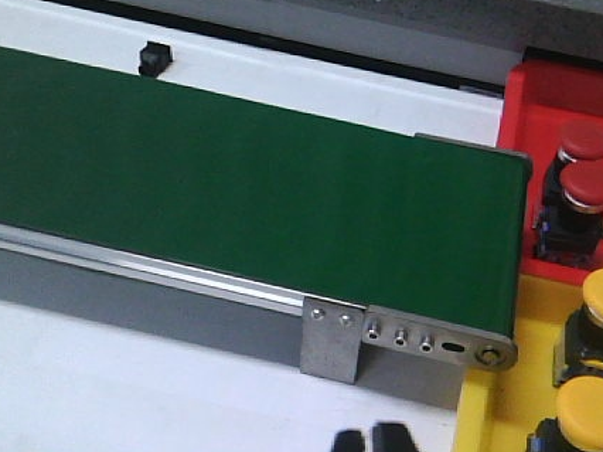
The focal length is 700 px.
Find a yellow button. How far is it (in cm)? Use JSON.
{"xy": [598, 414], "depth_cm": 31.9}
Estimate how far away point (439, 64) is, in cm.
61.4
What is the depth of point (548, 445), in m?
0.35
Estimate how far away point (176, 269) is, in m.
0.37
